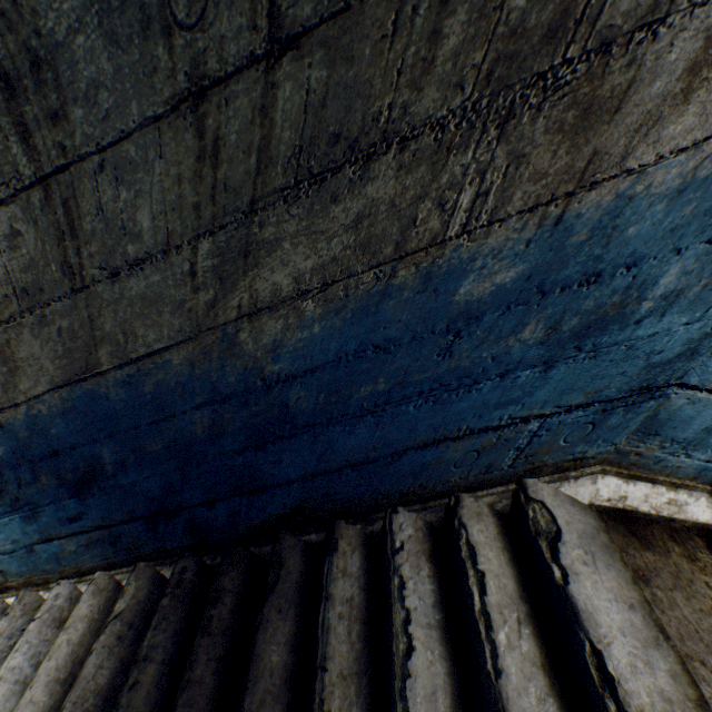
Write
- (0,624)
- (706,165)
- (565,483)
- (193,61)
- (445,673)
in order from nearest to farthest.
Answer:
1. (193,61)
2. (706,165)
3. (445,673)
4. (565,483)
5. (0,624)

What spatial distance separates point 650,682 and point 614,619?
15cm

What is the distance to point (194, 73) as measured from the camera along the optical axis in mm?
787

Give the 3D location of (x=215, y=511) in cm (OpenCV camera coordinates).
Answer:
(-69, 77, 176)

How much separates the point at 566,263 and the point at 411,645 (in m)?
1.38

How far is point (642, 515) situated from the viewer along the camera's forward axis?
155 centimetres

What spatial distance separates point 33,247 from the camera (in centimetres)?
103

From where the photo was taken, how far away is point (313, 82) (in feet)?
2.64

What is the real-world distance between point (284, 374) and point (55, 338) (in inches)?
30.7

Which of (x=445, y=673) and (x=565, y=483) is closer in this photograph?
(x=445, y=673)

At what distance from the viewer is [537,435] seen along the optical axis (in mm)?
1422

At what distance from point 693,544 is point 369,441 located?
56.5 inches

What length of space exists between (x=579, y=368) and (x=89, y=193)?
1.58 metres

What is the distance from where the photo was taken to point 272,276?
107 cm

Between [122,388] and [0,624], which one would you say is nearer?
[122,388]

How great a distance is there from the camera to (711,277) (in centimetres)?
105

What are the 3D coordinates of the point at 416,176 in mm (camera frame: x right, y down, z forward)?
(155, -461, 913)

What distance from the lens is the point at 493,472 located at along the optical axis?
5.09 feet

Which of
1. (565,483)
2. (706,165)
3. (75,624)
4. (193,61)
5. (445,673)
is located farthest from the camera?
(75,624)

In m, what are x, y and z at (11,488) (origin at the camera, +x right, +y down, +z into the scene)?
(-1.63, 0.63, 1.69)

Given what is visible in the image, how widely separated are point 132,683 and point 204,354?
150 centimetres

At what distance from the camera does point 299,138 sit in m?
0.87

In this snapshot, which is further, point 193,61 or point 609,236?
point 609,236
